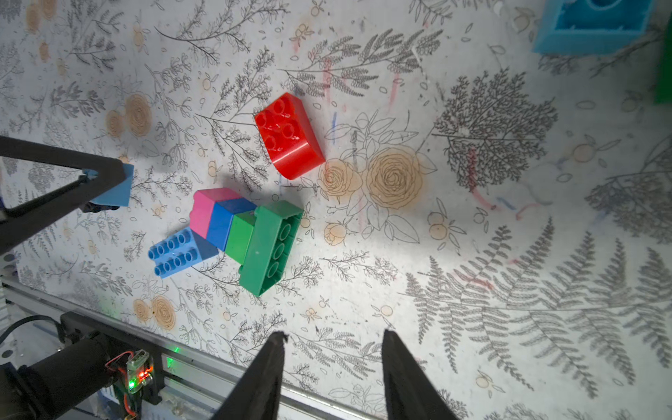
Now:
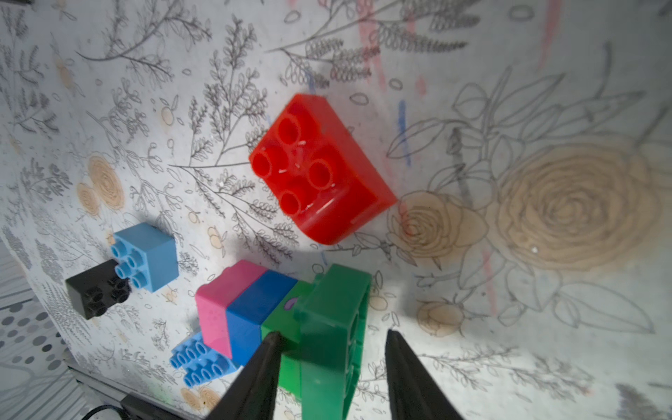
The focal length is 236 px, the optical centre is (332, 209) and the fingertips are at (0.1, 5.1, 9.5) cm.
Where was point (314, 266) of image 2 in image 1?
[274, 195]
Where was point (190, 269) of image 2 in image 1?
[184, 190]
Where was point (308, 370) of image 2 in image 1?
[253, 246]
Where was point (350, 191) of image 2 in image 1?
[302, 145]
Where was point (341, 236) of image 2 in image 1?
[296, 173]
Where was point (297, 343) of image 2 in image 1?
[252, 228]
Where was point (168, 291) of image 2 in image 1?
[158, 206]
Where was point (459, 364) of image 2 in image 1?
[340, 264]
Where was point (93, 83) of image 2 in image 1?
[159, 49]
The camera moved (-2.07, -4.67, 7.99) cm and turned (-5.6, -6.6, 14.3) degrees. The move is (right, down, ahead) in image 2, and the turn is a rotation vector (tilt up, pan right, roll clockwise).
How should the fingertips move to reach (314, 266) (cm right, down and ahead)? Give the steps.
Same point in image 1: (274, 195)
Lens distortion: small
Corrected for the turn = (274, 195) rotated by (5.6, 6.6, -14.3) degrees = (297, 184)
Disparity in y = 184 - 266 = -82 px
Pixels from centre = 184 - 209 = -25 px
Depth = (focal length * move down - pixels from centre * move ahead) / disparity = (236 * (-4.67) - (-25) * 7.99) / (-82) = (-1102.12 - (-199.75)) / (-82) = -902.37 / (-82) = 11.0 cm
Right of the camera ~ -0.8 cm
Down from the camera ~ 2.5 cm
From the fingertips = (right, down, depth) - fingertips = (-0.8, 2.5, 11.0) - (0.1, 5.1, 9.5) = (-0.9, -2.6, 1.5) cm
Between the fingers? no
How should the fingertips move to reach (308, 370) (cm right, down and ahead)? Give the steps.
Same point in image 1: (253, 246)
Lens distortion: small
Corrected for the turn = (253, 246) rotated by (5.6, 6.6, -14.3) degrees = (291, 236)
Disparity in y = 236 - 370 = -134 px
Pixels from centre = 236 - 209 = 27 px
Depth = (focal length * move down - pixels from centre * move ahead) / disparity = (236 * (-4.67) - 27 * 7.99) / (-134) = (-1102.12 - 215.73) / (-134) = -1317.85 / (-134) = 9.8 cm
Right of the camera ~ -1.0 cm
Down from the camera ~ 6.3 cm
From the fingertips = (right, down, depth) - fingertips = (-1.0, 6.3, 9.8) - (0.1, 5.1, 9.5) = (-1.1, 1.2, 0.3) cm
Between the fingers? maybe
